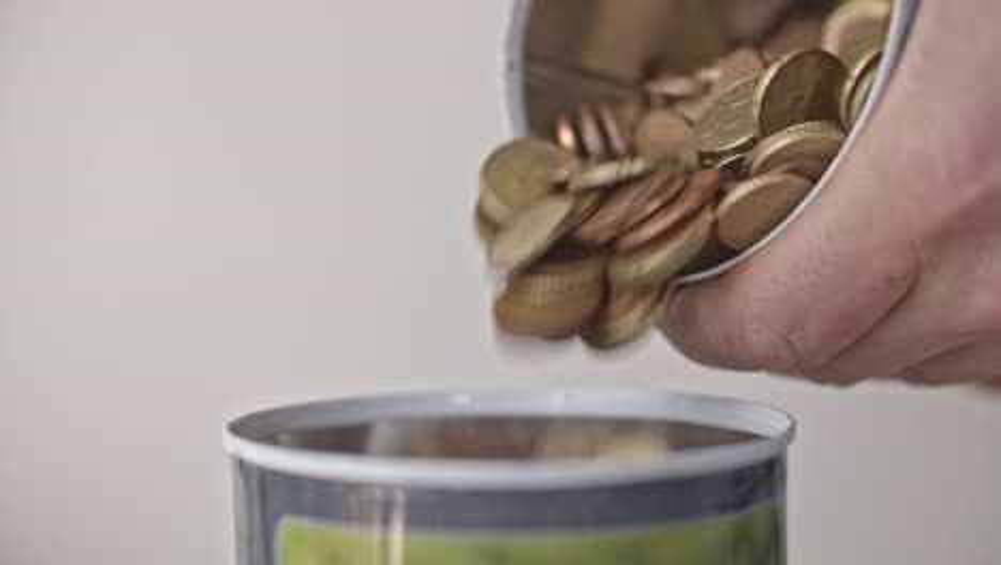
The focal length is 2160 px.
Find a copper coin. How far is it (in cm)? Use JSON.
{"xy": [629, 206], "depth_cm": 39.0}
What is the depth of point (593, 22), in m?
0.457
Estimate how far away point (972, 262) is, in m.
0.378
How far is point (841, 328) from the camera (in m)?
0.388
